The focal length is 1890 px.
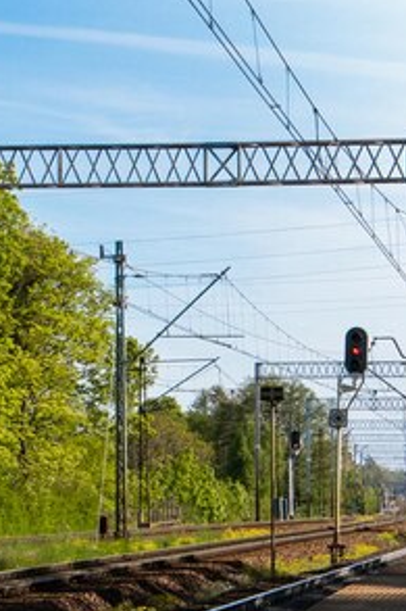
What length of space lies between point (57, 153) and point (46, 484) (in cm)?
3645

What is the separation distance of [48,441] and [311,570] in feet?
112

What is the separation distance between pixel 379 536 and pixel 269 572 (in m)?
25.6

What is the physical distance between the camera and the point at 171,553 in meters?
40.8

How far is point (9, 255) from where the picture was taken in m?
62.1

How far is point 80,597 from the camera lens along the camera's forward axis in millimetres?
23984

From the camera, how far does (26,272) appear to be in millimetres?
72732

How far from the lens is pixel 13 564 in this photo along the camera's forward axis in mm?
32403

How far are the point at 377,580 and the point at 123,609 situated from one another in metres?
5.72

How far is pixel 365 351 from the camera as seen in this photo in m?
33.3

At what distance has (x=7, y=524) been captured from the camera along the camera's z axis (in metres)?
62.9

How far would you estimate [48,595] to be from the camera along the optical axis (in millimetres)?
24374

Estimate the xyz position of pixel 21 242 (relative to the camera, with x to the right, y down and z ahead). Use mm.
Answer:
(-6556, -2261, 68472)

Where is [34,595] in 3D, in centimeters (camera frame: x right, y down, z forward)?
(-220, 378, 2451)

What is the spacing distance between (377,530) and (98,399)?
46.0ft

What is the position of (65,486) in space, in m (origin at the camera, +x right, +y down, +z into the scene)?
(-5.38, 7.10, 73.77)

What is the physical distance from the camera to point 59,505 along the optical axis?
70.1m
